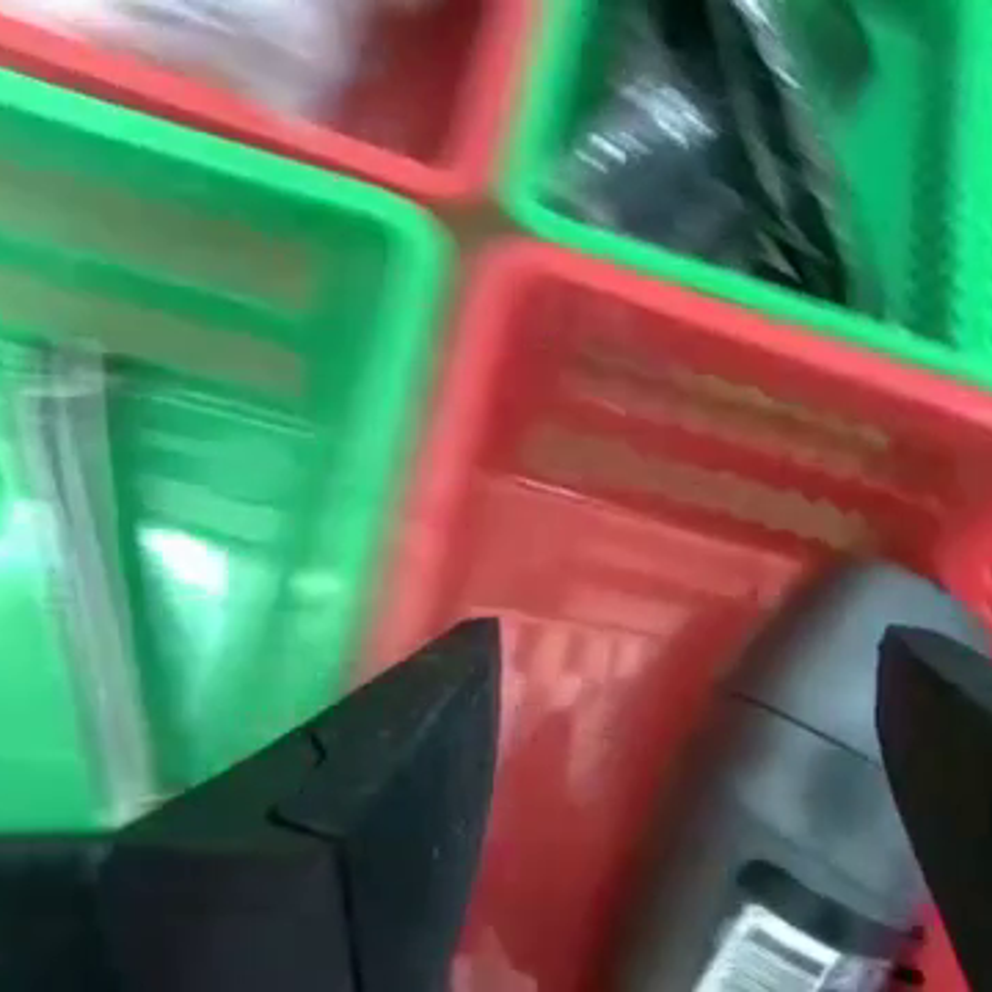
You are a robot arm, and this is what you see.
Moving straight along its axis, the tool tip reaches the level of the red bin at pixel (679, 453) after 2.3 in.
